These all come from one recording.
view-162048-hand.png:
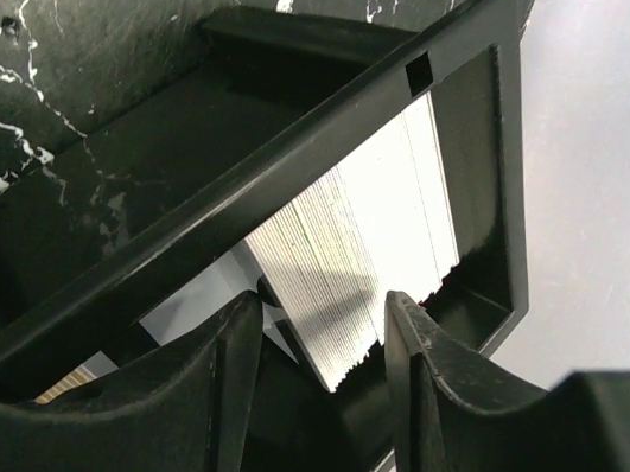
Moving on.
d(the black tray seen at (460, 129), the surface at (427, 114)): 10 millimeters
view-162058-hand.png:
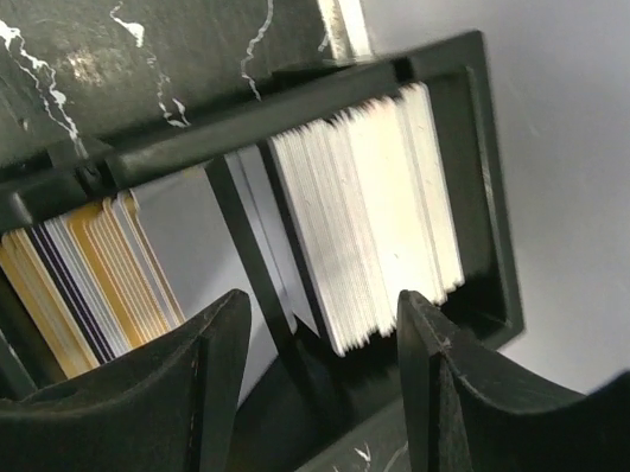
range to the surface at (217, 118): 134 millimeters
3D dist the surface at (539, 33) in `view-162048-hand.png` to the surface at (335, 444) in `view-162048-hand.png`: 246 millimeters
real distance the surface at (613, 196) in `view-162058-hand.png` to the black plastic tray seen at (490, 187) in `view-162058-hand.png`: 47 millimeters
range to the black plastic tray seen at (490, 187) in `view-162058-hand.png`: 180 millimeters
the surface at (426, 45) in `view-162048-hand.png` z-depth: 100 millimeters
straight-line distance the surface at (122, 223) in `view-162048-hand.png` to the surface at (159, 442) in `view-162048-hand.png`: 56 millimeters
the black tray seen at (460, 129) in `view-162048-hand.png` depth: 139 millimeters
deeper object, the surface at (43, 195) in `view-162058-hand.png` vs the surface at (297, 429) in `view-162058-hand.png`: the surface at (297, 429) in `view-162058-hand.png`
